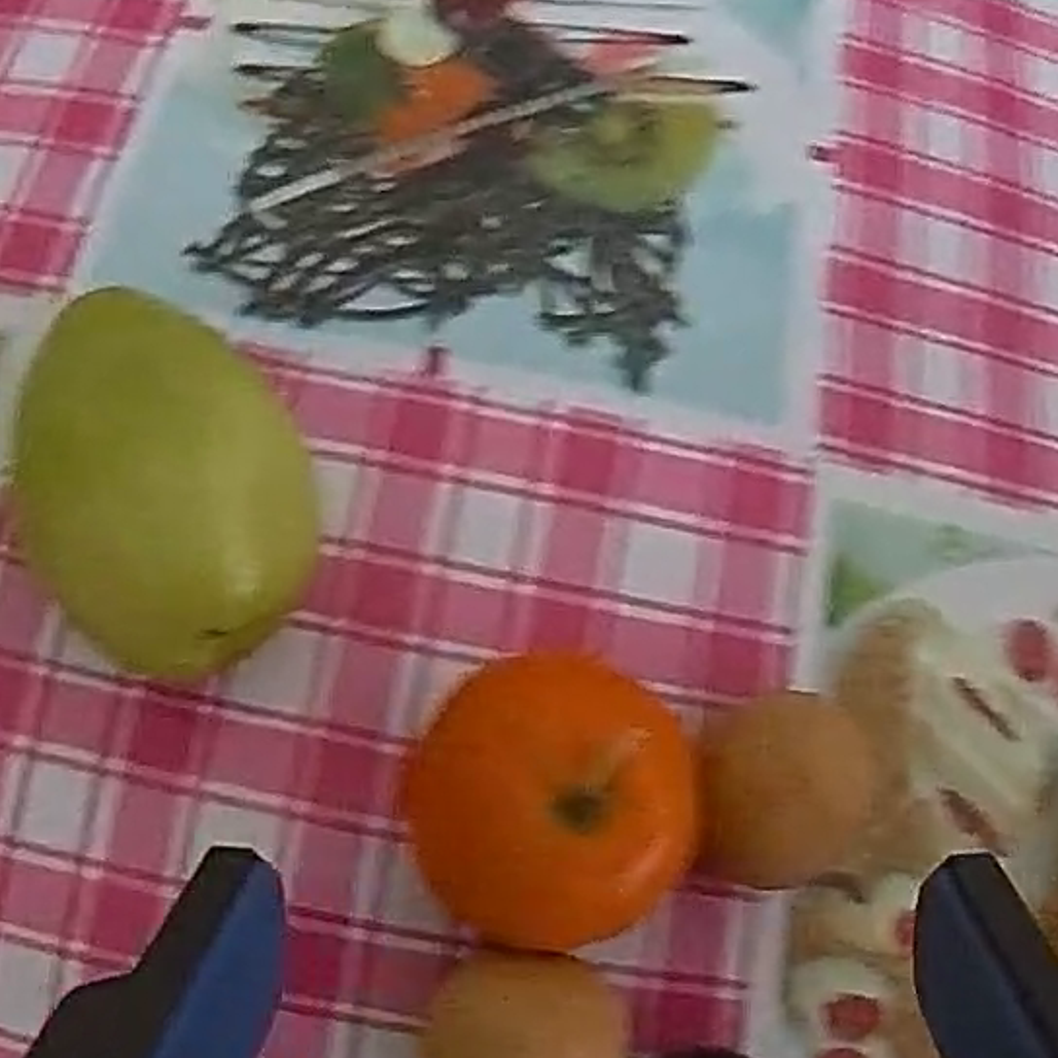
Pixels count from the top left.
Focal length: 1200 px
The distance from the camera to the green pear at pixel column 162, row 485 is 5 inches.
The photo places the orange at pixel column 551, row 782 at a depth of 5 inches.
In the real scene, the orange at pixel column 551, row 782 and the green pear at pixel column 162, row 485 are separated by 2 inches, point to point.
